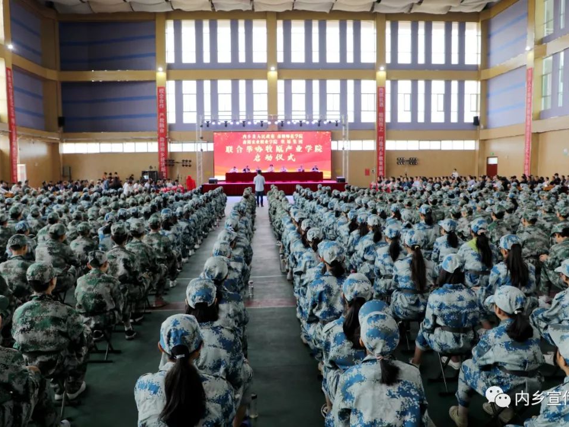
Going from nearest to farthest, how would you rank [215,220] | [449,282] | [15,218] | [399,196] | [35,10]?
1. [449,282]
2. [15,218]
3. [399,196]
4. [215,220]
5. [35,10]

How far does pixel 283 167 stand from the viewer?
91.1 feet

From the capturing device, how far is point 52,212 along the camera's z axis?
7423mm

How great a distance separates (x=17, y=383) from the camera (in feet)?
8.84

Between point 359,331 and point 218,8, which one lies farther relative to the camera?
point 218,8

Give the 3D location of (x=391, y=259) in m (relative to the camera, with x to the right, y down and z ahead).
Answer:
(1.22, 0.53, 5.48)

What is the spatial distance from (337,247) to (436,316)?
987mm

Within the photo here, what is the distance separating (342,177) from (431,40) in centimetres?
1112

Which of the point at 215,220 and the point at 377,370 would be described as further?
the point at 215,220

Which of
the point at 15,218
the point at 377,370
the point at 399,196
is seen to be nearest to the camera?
the point at 377,370

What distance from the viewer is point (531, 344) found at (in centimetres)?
318

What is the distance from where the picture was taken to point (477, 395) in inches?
162

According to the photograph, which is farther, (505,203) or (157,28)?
(157,28)

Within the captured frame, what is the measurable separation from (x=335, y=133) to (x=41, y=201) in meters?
20.0

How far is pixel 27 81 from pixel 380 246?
86.6 feet

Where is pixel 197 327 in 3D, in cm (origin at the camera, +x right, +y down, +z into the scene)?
(-42, 55, 231)

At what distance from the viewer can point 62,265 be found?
6.32 meters

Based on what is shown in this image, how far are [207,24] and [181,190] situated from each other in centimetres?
1180

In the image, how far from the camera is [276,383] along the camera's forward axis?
4.44m

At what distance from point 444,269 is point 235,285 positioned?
2.07 metres

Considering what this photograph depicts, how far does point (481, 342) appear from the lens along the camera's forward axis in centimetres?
332

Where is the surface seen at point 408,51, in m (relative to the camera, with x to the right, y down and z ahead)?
(7.58, -9.87, 29.37)

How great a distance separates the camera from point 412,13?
1144 inches
